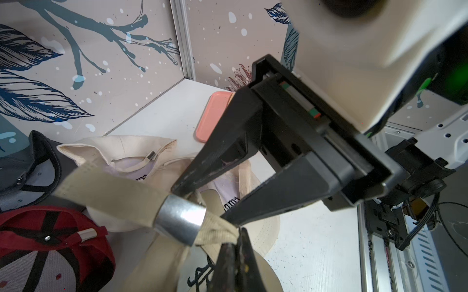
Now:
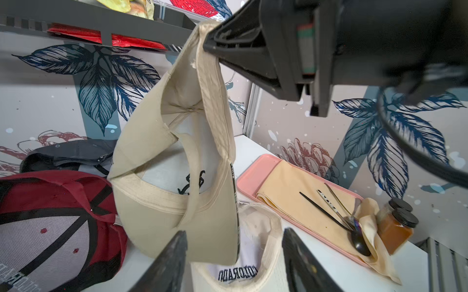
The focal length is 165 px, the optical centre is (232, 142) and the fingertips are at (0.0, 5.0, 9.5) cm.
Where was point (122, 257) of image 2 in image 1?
[111, 259]
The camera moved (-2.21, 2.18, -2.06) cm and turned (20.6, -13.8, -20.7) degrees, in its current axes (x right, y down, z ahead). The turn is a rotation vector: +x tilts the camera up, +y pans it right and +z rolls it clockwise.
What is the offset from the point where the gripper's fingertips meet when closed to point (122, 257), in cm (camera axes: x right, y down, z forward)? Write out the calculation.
In image 1: (111, 259)
Lens distortion: small, but non-square pixels can throw off triangulation
Depth by eye: about 26.0 cm
Right of the camera: about -17.5 cm
Down from the camera: about 17.0 cm
Offset = (right, down, depth) - fingertips = (-17.5, 17.0, 26.0) - (0.0, 5.0, 9.5) = (-17.5, 12.0, 16.5) cm
Between the fingers? no
